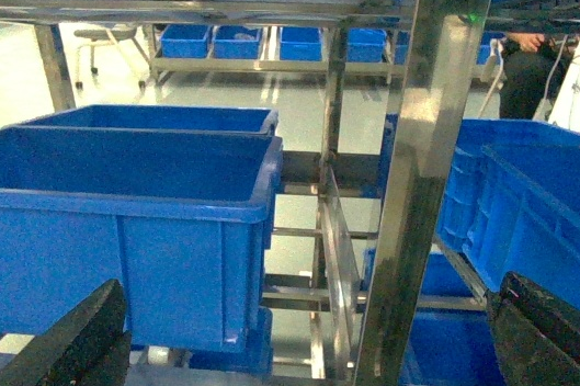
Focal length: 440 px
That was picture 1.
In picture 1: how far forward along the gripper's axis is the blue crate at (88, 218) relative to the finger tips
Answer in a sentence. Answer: The approach-axis offset between the TCP and the blue crate at (88, 218) is 27.3 cm.
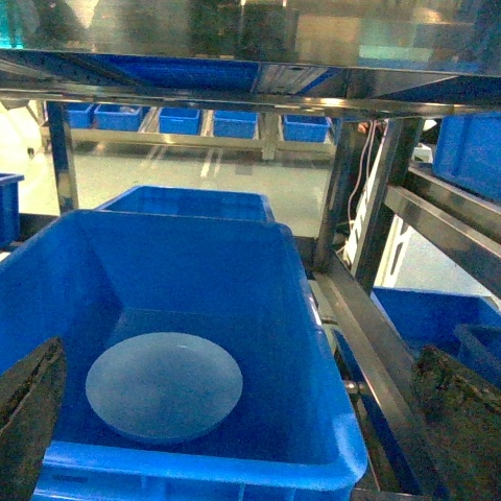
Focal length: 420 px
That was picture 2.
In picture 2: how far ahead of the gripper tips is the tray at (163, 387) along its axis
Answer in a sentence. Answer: The forward distance from the fingertips along the gripper's pointing direction to the tray at (163, 387) is 29.1 cm.
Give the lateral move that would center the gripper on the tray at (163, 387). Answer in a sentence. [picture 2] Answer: Taken left-right from the claw, the tray at (163, 387) is located 6.0 cm left.
